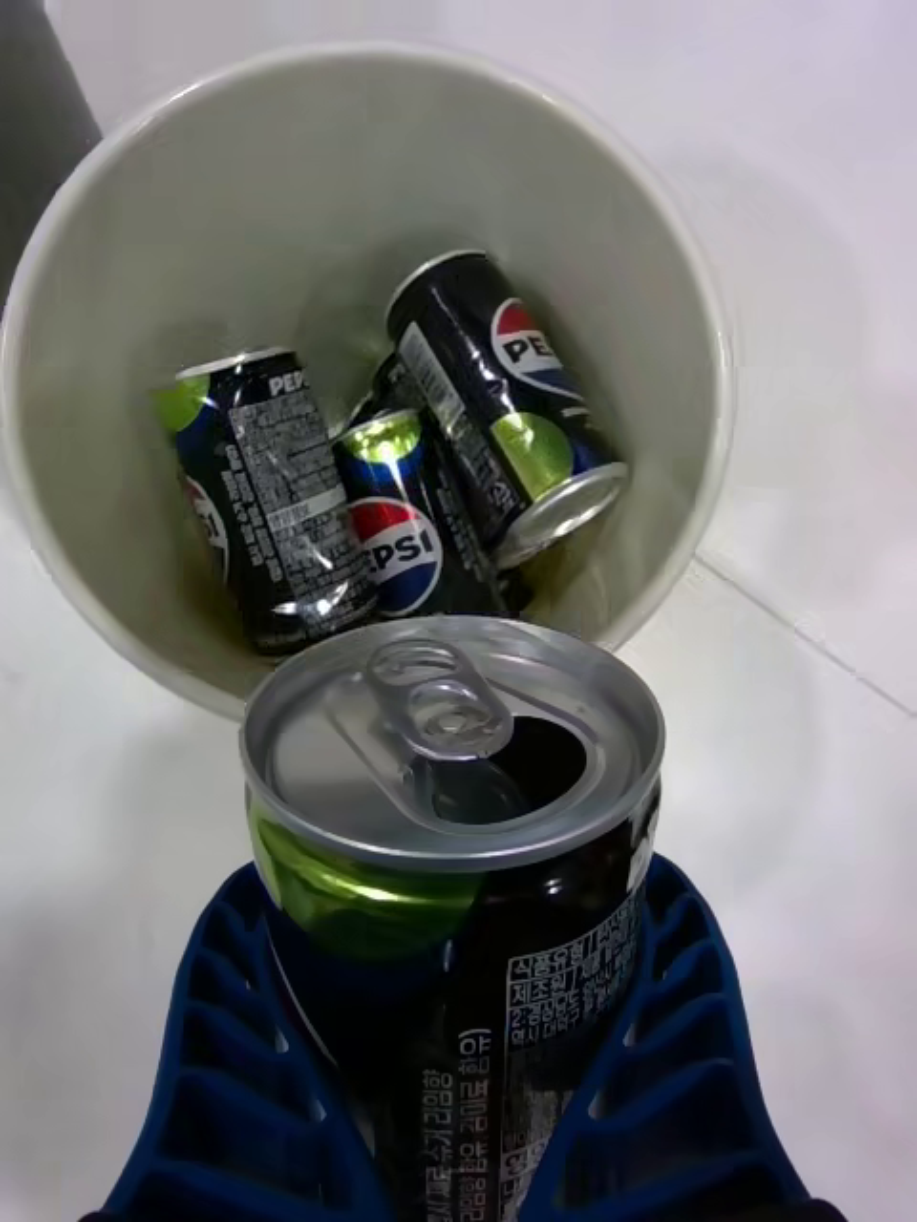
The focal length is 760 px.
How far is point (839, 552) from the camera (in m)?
0.444
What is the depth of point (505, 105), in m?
0.227
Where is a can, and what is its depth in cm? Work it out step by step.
Pixel: (253, 451)
Endpoints: (203, 522), (339, 475)
Size in pixels = √((339 - 203)² + (522 - 475)²) = 144 px
True size ≈ 4.9 cm
Distance = focal length · true size / size in pixels = 760 · 4.9 / 144 = 25.9 cm
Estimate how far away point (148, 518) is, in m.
0.264
